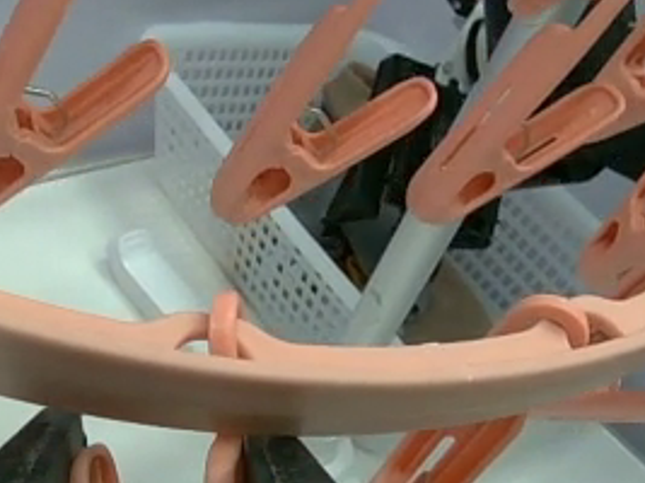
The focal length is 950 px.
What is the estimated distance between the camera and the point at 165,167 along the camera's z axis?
26.94 inches

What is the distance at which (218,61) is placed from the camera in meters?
0.70

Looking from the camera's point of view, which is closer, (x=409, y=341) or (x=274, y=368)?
(x=274, y=368)

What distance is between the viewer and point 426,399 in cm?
13.5

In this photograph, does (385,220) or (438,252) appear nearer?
(438,252)

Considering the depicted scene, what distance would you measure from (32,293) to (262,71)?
0.879ft

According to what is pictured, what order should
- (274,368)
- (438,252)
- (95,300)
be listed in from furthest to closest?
(95,300), (438,252), (274,368)

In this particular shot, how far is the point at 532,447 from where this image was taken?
2.149 ft

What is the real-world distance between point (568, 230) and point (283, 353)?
60.4cm

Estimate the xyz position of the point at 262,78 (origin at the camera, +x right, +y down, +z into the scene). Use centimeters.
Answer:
(-4.8, -12.4, 74.1)

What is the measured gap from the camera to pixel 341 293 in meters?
0.53

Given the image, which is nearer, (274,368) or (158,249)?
(274,368)

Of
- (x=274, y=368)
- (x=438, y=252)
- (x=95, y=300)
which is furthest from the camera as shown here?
(x=95, y=300)

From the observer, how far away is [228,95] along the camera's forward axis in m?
0.72

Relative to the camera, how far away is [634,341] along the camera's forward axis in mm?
154

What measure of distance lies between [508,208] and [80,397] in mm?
642

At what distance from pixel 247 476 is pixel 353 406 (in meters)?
0.02

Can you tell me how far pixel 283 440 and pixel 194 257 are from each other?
0.54 m

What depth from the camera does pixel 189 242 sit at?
26.27 inches

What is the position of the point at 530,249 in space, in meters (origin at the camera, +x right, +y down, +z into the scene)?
(0.150, 0.008, 0.719)

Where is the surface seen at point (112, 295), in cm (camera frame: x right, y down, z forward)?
(-13.5, 3.5, 59.4)

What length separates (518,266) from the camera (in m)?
0.72

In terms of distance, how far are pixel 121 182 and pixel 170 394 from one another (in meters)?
0.59
